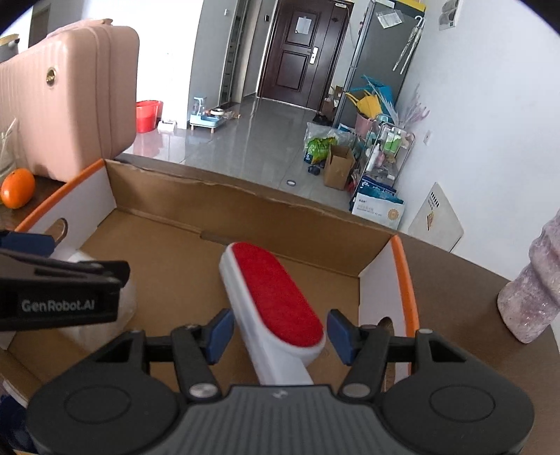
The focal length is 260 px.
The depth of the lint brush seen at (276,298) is 17.0 cm.
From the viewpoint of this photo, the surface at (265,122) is 303.6 cm away.
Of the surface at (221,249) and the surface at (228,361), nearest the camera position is the surface at (228,361).
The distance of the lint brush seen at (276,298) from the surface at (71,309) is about 12.3 cm.
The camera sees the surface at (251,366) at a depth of 19.3 cm.
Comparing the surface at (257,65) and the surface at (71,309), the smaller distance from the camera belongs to the surface at (71,309).
